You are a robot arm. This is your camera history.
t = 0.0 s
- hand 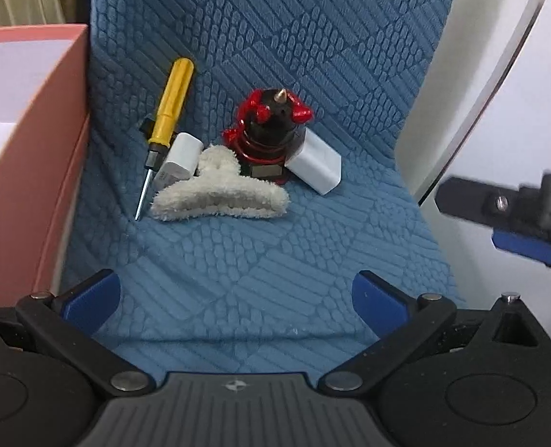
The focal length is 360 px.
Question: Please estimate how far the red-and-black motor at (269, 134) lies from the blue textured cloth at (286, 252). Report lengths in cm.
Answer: 10.7 centimeters

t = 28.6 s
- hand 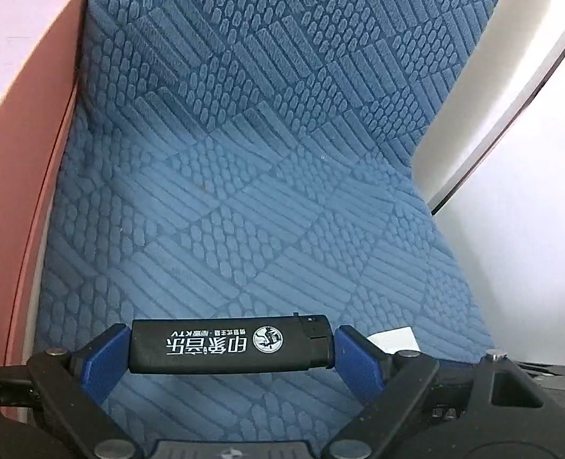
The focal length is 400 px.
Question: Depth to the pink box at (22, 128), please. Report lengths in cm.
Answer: 14.7 centimeters

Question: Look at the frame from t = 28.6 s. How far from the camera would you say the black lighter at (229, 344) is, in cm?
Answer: 13.2 centimeters

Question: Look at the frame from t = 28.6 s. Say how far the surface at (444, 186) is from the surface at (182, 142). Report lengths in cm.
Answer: 37.5 centimeters

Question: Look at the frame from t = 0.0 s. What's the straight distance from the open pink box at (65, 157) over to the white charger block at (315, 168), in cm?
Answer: 22.9 centimeters

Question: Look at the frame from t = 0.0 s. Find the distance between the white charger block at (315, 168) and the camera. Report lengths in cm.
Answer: 35.7 centimeters

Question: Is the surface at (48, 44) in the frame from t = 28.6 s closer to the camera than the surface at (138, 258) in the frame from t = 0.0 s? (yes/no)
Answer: Yes

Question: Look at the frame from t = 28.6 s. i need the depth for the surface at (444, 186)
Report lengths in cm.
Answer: 53.4 centimeters

